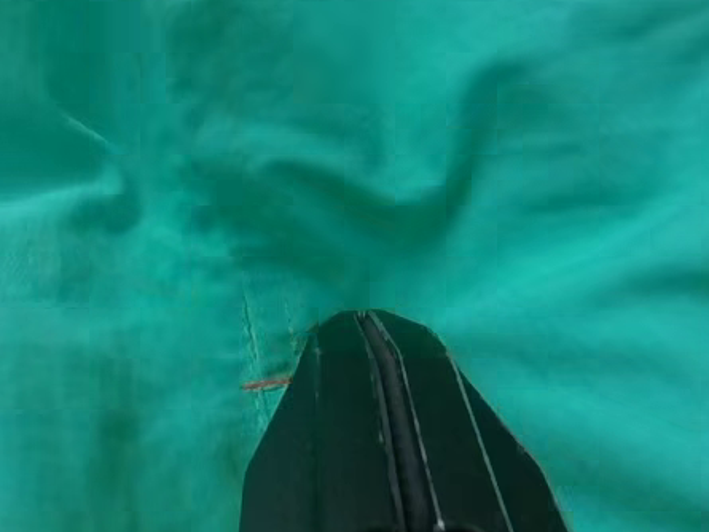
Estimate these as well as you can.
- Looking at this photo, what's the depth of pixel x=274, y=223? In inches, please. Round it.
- I'd estimate 4 in.
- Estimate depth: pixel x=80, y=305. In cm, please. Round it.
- The camera is 8 cm from pixel x=80, y=305.
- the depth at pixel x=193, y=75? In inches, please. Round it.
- It's roughly 4 in from the lens.
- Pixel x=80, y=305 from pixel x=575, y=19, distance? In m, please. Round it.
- That's roughly 0.08 m.
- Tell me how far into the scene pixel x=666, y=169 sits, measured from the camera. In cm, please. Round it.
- Depth: 9 cm.
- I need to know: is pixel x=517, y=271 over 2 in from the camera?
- yes
